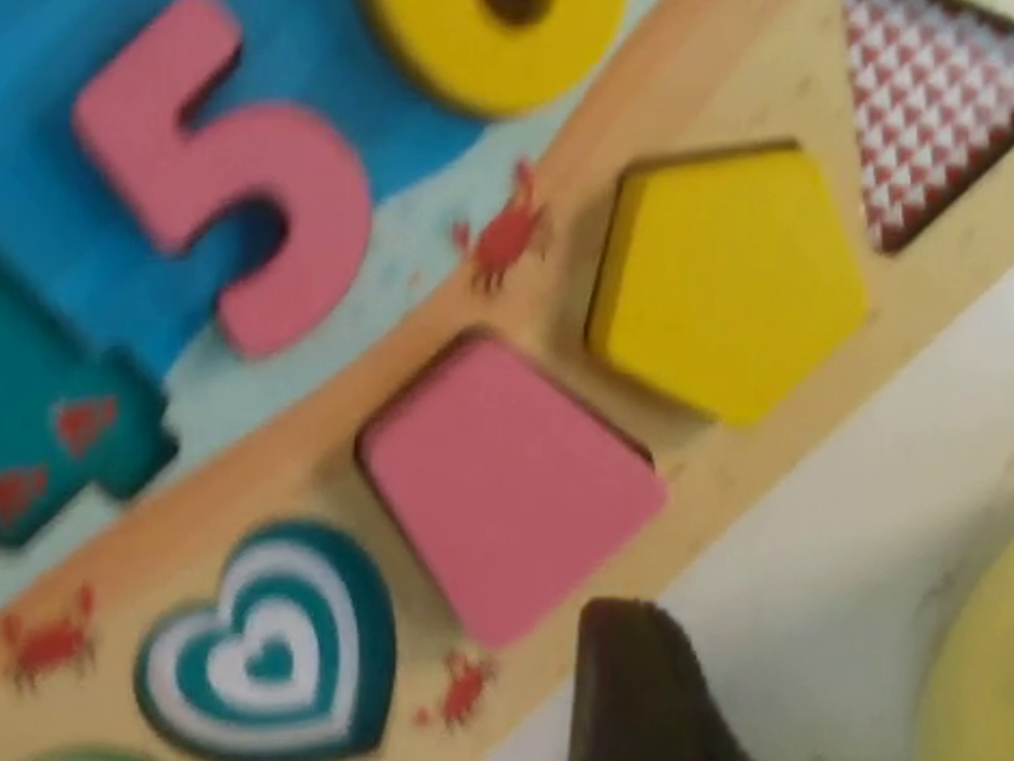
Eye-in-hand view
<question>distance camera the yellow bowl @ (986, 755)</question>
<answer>0.169 m</answer>
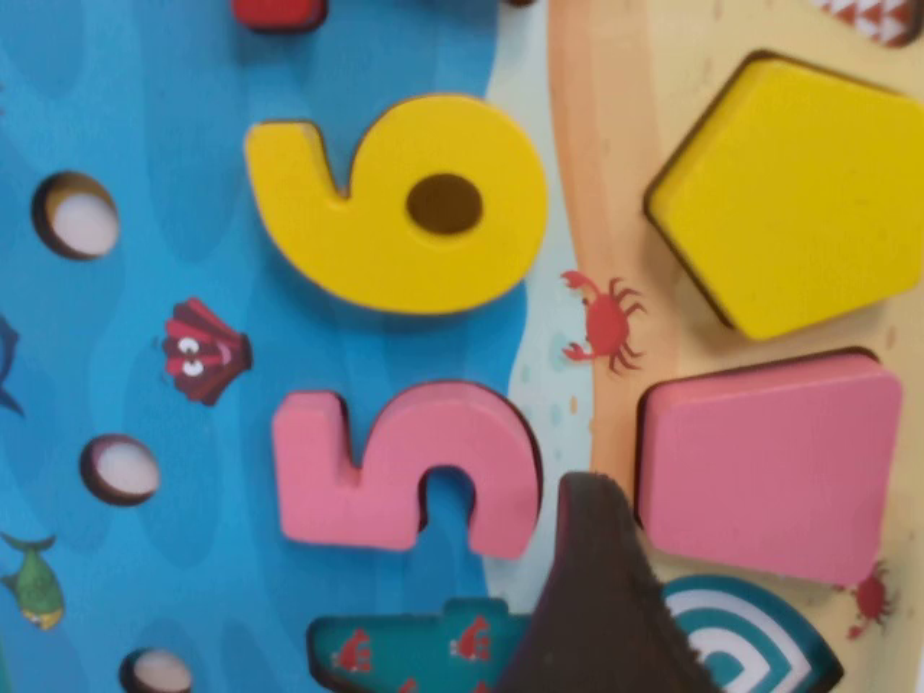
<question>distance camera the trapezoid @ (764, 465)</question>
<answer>0.124 m</answer>
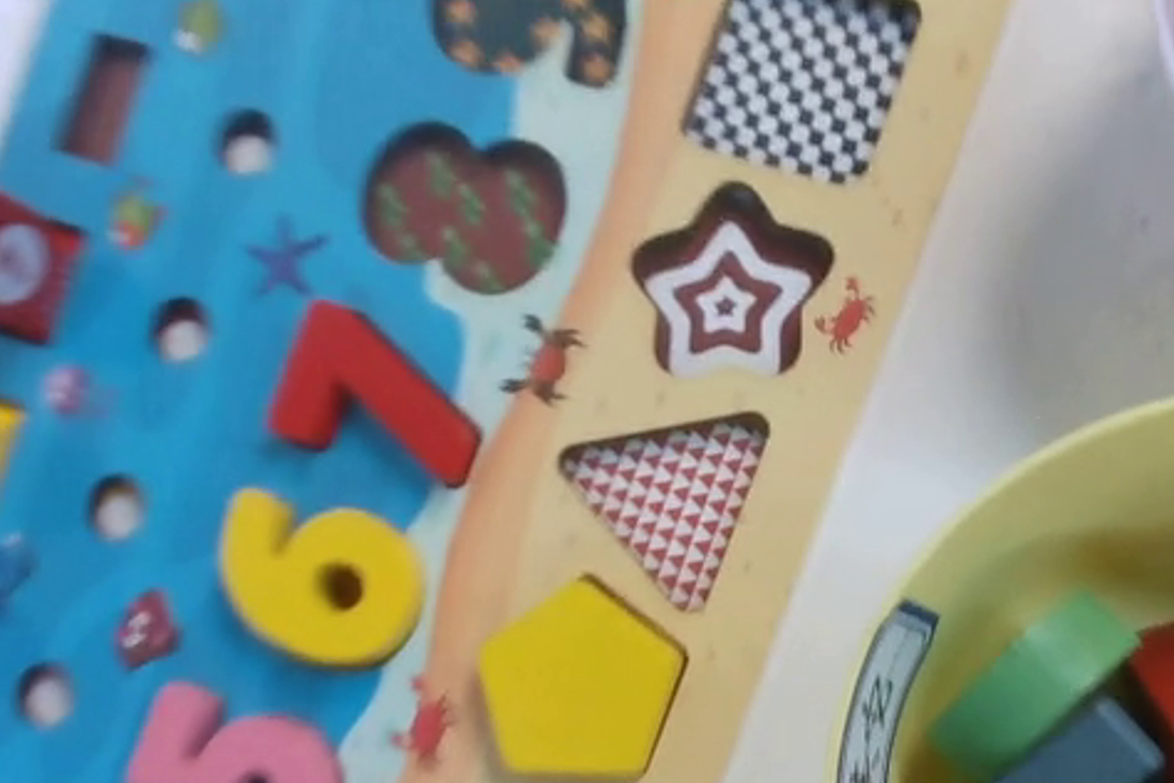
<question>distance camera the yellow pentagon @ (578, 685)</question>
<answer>0.257 m</answer>
